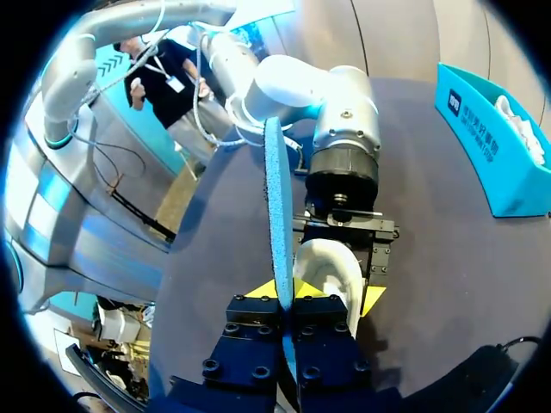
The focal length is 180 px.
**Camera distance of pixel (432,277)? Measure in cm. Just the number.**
17

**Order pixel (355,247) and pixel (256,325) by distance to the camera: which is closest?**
pixel (256,325)

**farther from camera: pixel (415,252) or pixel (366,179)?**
pixel (415,252)

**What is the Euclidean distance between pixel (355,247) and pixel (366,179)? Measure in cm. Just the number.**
12

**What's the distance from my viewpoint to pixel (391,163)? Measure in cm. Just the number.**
28

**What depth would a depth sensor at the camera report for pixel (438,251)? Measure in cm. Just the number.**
18

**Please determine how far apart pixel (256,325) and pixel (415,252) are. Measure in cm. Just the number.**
22

